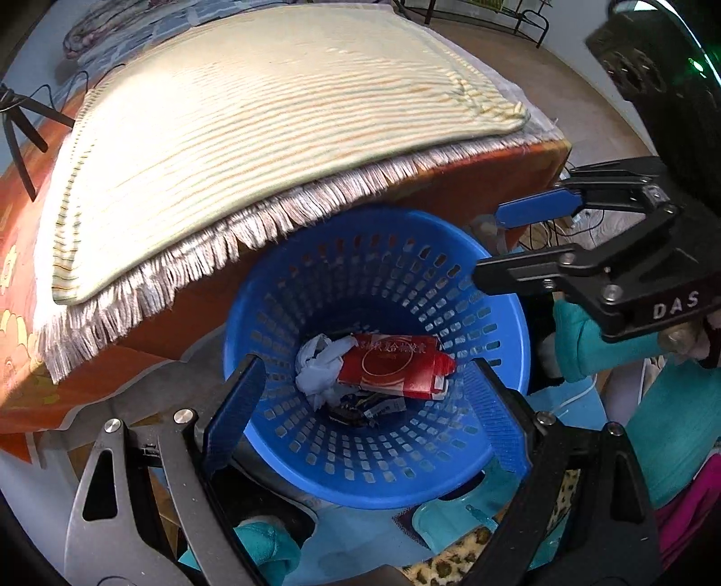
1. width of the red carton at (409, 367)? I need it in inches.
Around 3.2 in.
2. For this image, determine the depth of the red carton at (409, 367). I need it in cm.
Around 33.9 cm.
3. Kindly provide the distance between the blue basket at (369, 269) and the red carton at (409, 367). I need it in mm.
Around 133 mm.
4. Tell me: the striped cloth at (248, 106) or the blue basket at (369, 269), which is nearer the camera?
The striped cloth.
